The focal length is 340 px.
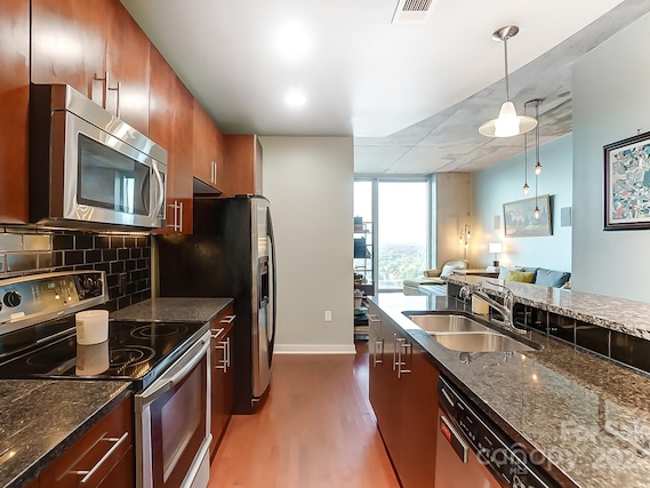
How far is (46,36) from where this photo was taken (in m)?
1.05

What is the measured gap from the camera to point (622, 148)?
2352mm

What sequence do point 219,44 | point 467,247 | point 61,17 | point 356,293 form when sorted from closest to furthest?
point 61,17, point 219,44, point 356,293, point 467,247

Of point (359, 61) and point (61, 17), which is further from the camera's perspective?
point (359, 61)

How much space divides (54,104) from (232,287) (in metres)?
1.71

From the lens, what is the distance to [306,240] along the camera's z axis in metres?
4.00

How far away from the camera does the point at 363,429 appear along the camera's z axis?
2.44 metres

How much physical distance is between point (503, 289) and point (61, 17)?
2.23 meters

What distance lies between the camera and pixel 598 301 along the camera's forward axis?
5.41 ft

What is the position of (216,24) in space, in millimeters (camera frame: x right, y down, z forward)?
(-591, -1189, 1848)

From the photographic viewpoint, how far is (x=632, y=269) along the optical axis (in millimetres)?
2304

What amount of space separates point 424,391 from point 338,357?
2.60 m

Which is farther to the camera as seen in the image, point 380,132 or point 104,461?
point 380,132

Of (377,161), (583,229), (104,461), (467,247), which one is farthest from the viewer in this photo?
(467,247)

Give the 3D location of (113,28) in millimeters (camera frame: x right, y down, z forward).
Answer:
(-897, -916, 1429)

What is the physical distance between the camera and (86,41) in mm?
1240

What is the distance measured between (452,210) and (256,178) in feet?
18.2

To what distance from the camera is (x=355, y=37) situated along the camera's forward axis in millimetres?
1967

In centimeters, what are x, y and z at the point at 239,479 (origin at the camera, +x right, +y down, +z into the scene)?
(-48, 132, 192)

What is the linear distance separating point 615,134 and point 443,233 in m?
5.42

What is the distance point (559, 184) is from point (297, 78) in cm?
470

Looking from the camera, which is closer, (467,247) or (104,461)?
(104,461)

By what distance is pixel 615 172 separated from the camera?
2.41 metres
